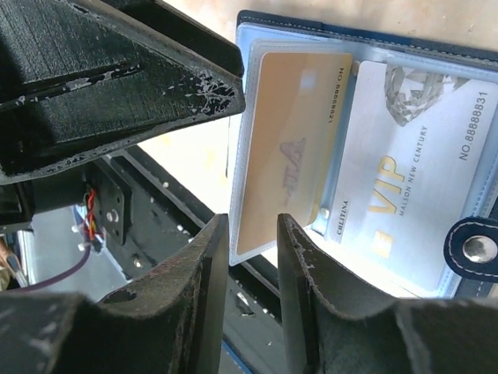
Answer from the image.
Let's figure out how wide the pale VIP card at (422, 112) is.
A: 15 millimetres B: 8 millimetres C: 28 millimetres D: 54 millimetres
Answer:
D
Next: overall length of the pale VIP card at (422, 112).
A: 89 millimetres B: 154 millimetres
Answer:
A
